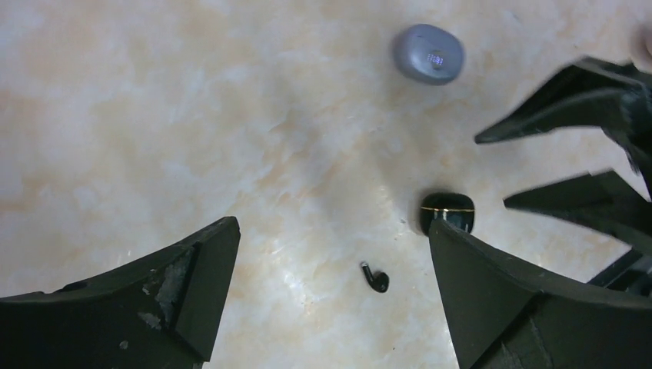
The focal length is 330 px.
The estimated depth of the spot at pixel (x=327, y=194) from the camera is 29.2 centimetres.
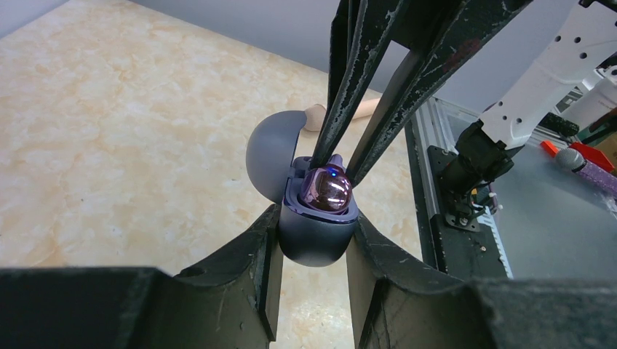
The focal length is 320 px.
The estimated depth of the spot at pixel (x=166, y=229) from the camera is 37.6 centimetres.
